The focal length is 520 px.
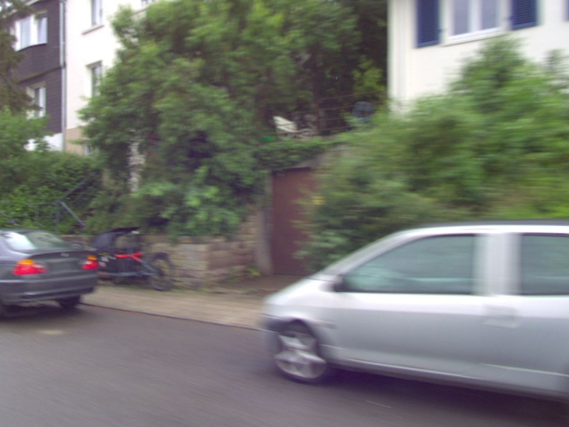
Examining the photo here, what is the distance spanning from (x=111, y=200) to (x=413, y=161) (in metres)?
9.13

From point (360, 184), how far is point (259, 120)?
18.8 ft

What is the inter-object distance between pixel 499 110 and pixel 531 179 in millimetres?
1665

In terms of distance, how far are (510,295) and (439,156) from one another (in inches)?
212

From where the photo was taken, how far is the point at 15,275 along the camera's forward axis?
7058mm

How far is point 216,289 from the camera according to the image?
9.95 m

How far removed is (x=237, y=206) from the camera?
471 inches

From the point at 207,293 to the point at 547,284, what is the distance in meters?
6.64

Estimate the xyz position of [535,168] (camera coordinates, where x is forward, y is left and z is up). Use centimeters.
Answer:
(816, -352, 62)

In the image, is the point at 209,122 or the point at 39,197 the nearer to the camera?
the point at 209,122

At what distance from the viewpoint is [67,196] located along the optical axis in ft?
52.4

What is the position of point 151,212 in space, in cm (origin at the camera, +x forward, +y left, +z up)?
(1097, 289, 2)

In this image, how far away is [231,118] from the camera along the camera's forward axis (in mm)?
11611

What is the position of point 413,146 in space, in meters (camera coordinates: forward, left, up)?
(9.12, -2.09, 1.08)

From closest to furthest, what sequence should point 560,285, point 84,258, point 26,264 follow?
point 560,285 → point 26,264 → point 84,258

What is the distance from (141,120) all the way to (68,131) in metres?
10.9

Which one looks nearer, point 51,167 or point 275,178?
point 275,178

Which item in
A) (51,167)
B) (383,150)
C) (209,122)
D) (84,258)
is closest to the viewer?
(84,258)

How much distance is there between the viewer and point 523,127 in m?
8.12

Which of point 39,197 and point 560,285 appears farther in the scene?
point 39,197

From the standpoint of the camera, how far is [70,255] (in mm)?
7727

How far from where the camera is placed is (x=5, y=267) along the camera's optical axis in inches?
280

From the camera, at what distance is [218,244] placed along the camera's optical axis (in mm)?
10644
